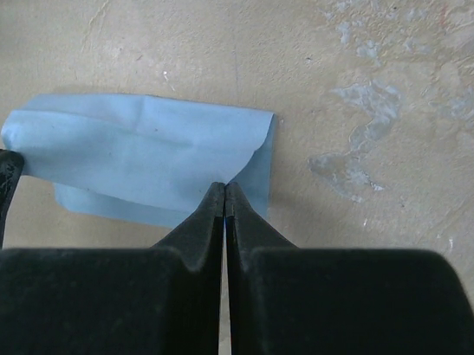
[request] Length of the light blue cloth at [124, 157] (longest side)? Give it in cm. Leave out the unit.
[reply] 13.7
[request] What's the depth to the light blue cloth at [124, 157]? Give it in cm. Leave out the unit.
[reply] 17.7
